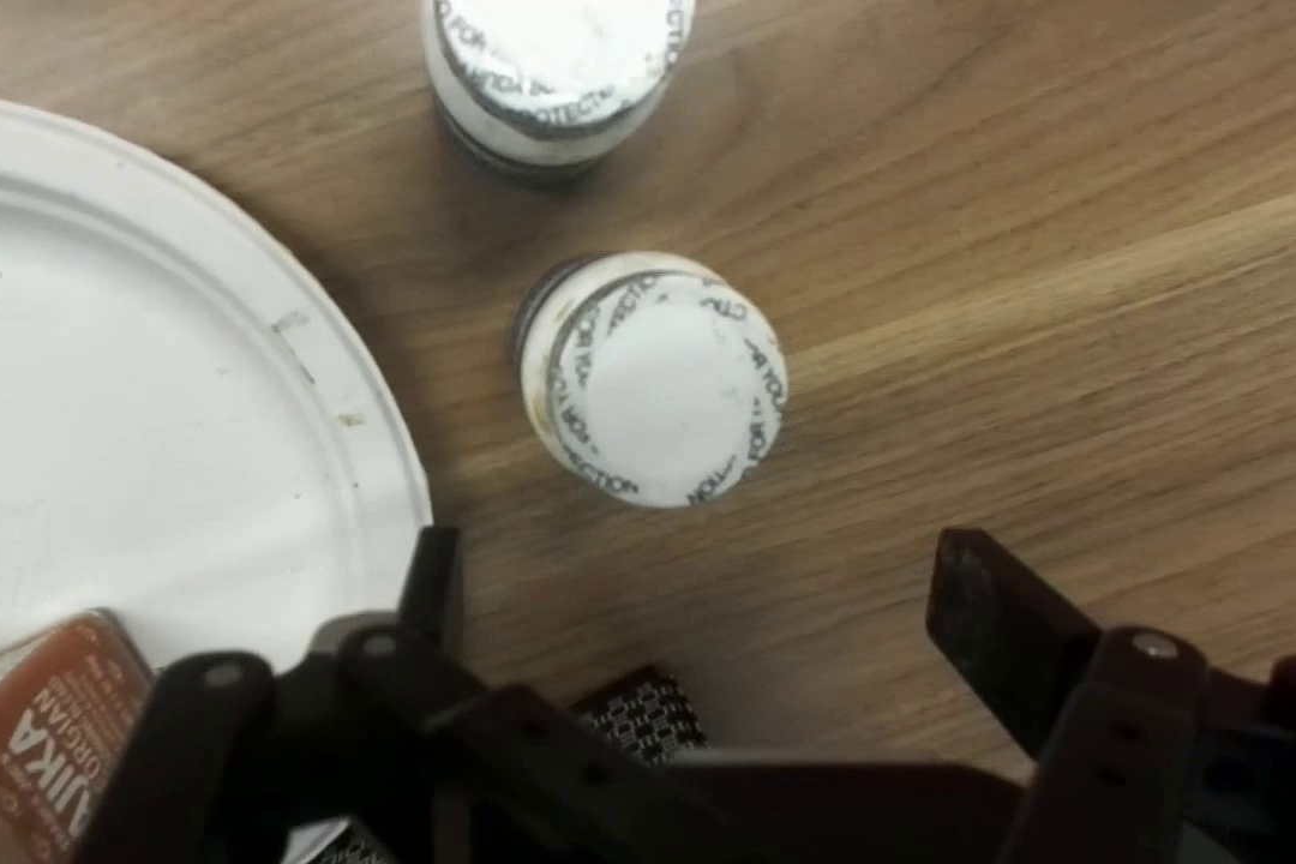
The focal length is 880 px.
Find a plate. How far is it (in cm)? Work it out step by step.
Location: (61, 396)
Opposite edges: (94, 607), (98, 128)
Span in the image = √((98 - 94)² + (607 - 128)²) = 479 px
Real span ≈ 12.1 cm
Depth = focal length · real span / span in the image = 880 · 12.1 / 479 = 22.2 cm
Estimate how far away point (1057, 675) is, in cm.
12.4
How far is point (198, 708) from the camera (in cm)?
10.1
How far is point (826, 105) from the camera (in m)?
0.22
